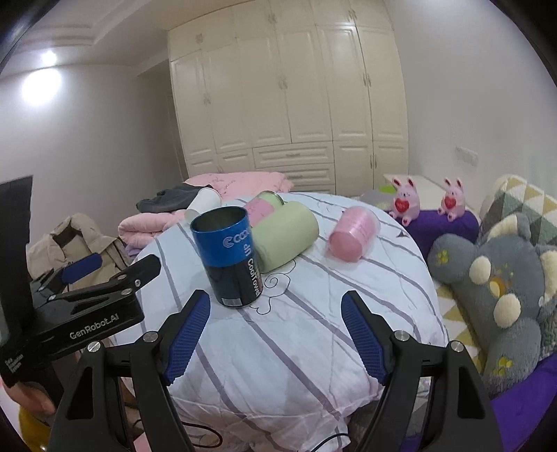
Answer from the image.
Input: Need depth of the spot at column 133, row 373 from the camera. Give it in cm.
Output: 4.8
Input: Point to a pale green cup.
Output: column 283, row 240
